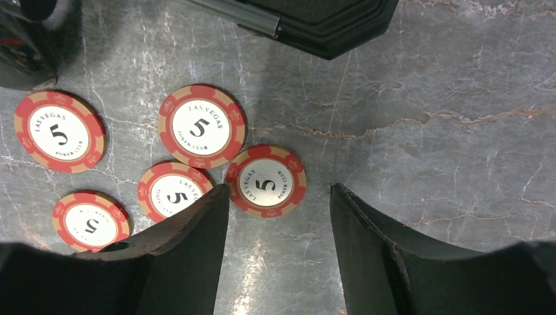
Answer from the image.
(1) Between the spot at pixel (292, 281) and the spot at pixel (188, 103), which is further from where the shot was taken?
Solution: the spot at pixel (292, 281)
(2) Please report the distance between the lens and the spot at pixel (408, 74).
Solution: 13.1 centimeters
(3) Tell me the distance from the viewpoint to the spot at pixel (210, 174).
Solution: 15.1 centimeters
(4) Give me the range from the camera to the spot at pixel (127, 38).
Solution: 12.6 centimeters
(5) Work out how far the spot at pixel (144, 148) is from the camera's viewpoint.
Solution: 14.6 centimeters
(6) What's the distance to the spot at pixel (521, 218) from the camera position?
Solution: 16.0 centimeters
